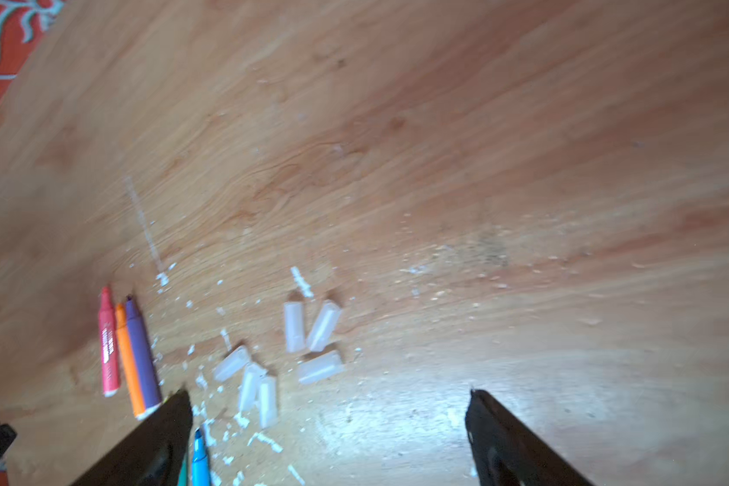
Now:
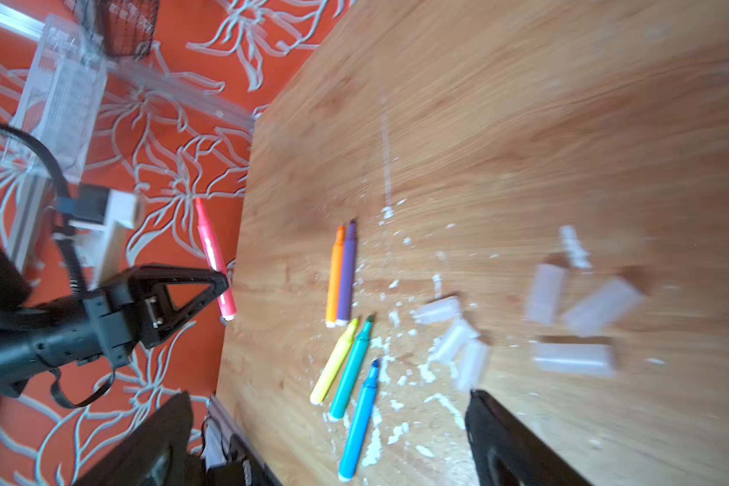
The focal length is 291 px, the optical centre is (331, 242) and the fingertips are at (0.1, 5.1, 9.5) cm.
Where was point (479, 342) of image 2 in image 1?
[268, 377]
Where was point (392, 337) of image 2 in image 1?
[206, 400]
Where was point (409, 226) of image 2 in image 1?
[187, 289]
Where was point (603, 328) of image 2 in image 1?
[329, 337]
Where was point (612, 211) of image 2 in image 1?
[313, 251]
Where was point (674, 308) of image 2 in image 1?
[357, 312]
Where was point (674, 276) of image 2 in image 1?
[351, 291]
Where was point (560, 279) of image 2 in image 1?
[300, 311]
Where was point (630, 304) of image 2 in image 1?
[337, 316]
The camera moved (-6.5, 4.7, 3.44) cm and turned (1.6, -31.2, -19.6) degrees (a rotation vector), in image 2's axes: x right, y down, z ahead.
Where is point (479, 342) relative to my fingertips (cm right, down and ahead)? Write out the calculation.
Match in image 1: (268, 377)
Lens distortion: small
With the camera's turn undone = (268, 377) rotated by (-1.6, 31.2, 19.6) degrees = (383, 384)
Parallax in x = 383 - 479 = -96 px
Pixels from centre = 383 - 331 = 52 px
Depth = (focal length * move right - pixels from centre * move ahead) / parallax = (291 * (-6.5) - 52 * 3.44) / (-96) = (-1891.5 - 178.88) / (-96) = -2070.38 / (-96) = 21.6 cm
Right of the camera ~ 11.1 cm
Down from the camera ~ 6.9 cm
Offset = (right, down, depth) - fingertips = (11.1, 6.9, 21.6) - (0.1, 5.1, 9.5) = (11.0, 1.8, 12.1) cm
Between the fingers? no
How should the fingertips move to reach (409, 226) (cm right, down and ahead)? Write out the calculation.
Match in image 1: (187, 289)
Lens distortion: small
With the camera's turn undone = (187, 289) rotated by (-1.6, 31.2, 19.6) degrees = (345, 272)
Parallax in x = 345 - 409 = -64 px
Pixels from centre = 345 - 331 = 14 px
Depth = (focal length * move right - pixels from centre * move ahead) / parallax = (291 * (-6.5) - 14 * 3.44) / (-64) = (-1891.5 - 48.16) / (-64) = -1939.66 / (-64) = 30.3 cm
Right of the camera = (x - centre x) * depth / focal length = (409 - 331) * 30.3 / 291 = 8.1 cm
Down from the camera = (y - centre y) * depth / focal length = (226 - 242) * 30.3 / 291 = -1.7 cm
Offset = (right, down, depth) - fingertips = (8.1, -1.7, 30.3) - (0.1, 5.1, 9.5) = (8.0, -6.8, 20.8) cm
Between the fingers? no
